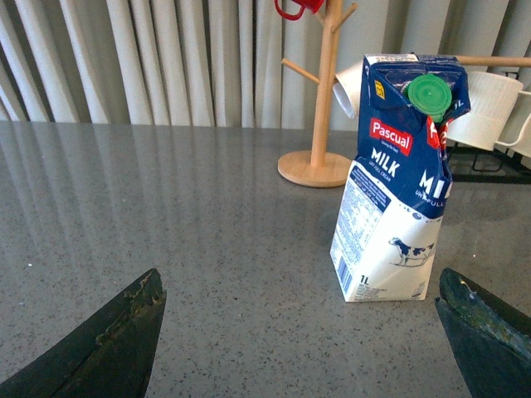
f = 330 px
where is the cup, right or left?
right

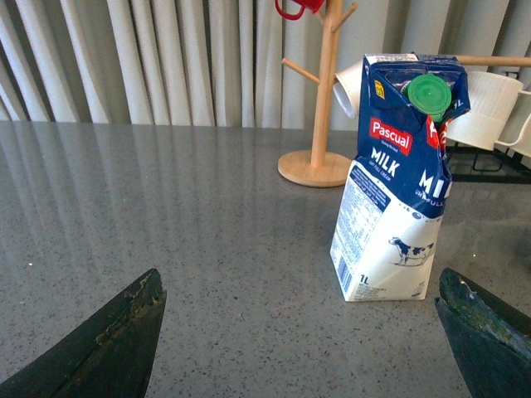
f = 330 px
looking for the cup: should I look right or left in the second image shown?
right

